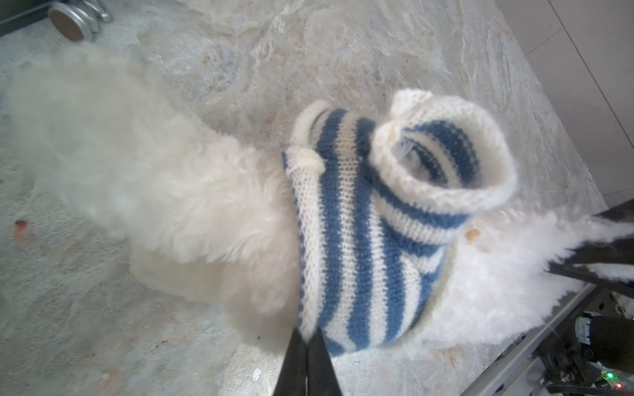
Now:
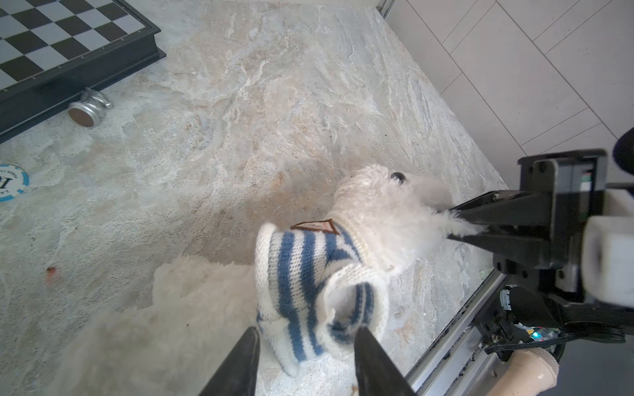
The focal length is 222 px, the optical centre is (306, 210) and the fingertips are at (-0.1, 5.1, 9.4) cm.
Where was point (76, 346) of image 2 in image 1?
[48, 325]
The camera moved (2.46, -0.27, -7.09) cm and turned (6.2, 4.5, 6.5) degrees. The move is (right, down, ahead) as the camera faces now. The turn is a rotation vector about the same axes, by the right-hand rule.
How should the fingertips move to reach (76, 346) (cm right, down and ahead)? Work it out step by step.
In image 1: (48, 325)
Lens distortion: small
Without the rotation = (48, 325) rotated by (-6.2, -4.5, -6.5) degrees = (-1, 408)
Shift in x = -1 - 76 = -77 px
Pixels from centre = -1 - 306 = -307 px
Depth = (focal length * move right - pixels from centre * move ahead) / shift = (222 * 2.46 - (-307) * (-7.09)) / (-77) = (546.12 - 2176.63) / (-77) = -1630.51 / (-77) = 21.2 cm
Right of the camera ~ -22.1 cm
Down from the camera ~ 12.1 cm
Offset = (right, down, depth) - fingertips = (-22.1, 12.1, 21.2) - (-0.1, 5.1, 9.4) = (-22.0, 7.0, 11.8) cm
Between the fingers? no
